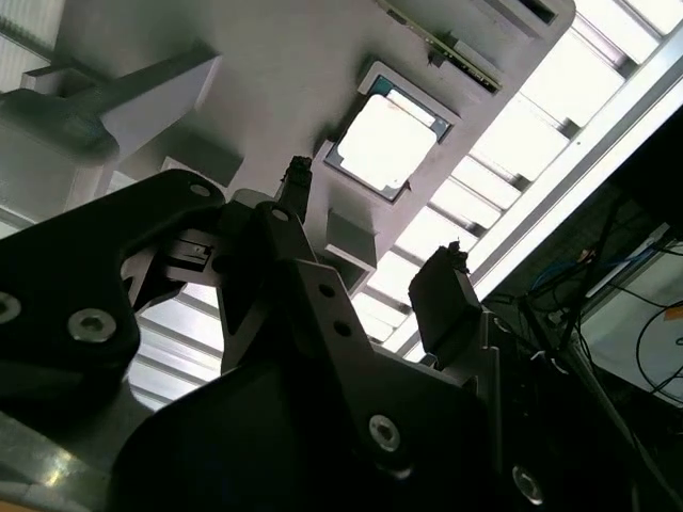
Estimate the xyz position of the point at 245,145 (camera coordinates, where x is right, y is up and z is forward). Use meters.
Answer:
(-0.054, 0.063, 0.245)

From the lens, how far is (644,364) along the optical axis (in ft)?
4.356

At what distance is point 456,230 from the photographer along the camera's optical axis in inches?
11.07

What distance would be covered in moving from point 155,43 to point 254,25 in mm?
53

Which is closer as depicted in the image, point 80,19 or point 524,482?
point 524,482

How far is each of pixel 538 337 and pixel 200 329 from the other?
1.007 m

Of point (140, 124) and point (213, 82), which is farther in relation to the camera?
point (213, 82)

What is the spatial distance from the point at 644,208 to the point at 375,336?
1074 millimetres

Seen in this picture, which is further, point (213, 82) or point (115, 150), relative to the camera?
point (213, 82)

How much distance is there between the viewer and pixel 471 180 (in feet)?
0.859

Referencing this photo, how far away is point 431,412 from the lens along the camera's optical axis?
2.96 inches

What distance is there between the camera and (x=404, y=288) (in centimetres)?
30.8

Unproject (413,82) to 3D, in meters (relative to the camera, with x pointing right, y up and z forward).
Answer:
(0.039, 0.091, 0.223)

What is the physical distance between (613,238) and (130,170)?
1293 mm

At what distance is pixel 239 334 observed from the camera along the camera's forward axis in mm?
101

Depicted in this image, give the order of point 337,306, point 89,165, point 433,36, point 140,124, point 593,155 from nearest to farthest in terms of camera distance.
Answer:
point 337,306
point 89,165
point 140,124
point 433,36
point 593,155

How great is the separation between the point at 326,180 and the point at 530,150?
12.3 cm

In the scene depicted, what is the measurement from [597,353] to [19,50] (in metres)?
1.512

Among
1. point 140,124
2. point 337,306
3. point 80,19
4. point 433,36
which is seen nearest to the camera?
point 337,306

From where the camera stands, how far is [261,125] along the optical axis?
0.239m

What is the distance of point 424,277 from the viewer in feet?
0.493

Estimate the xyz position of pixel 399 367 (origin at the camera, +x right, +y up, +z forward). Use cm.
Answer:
(1.1, -2.1, 8.0)

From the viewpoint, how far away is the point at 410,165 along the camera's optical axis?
23.4 centimetres
